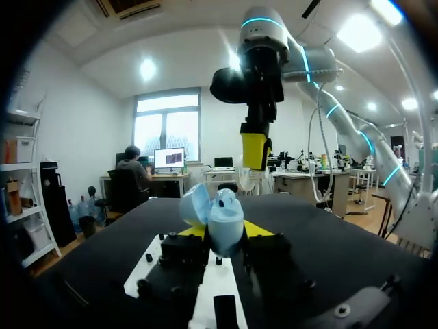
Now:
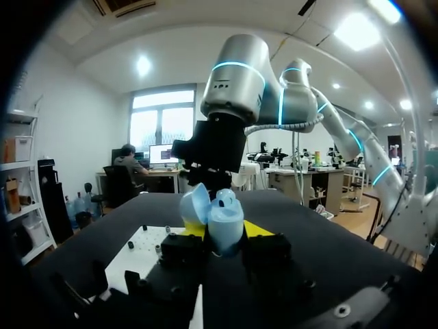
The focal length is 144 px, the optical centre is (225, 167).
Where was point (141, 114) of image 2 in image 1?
[145, 118]
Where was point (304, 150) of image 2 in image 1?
[310, 153]
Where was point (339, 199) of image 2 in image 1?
[345, 202]
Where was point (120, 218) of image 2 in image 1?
[131, 226]
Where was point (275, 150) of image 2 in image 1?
[282, 153]
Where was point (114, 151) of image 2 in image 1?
[118, 155]
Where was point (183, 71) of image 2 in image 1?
[187, 75]
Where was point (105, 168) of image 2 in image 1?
[109, 172]
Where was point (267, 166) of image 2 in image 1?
[274, 169]
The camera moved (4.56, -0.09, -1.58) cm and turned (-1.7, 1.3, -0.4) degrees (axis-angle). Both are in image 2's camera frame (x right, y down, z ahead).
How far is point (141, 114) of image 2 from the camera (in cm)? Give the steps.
Match in image 1: (145, 118)
Lens distortion: too large to triangulate
Estimated depth ≈ 271.9 cm
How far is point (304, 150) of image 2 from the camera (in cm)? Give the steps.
Match in image 1: (310, 153)
Lens distortion: too large to triangulate
Estimated depth ≈ 217.9 cm
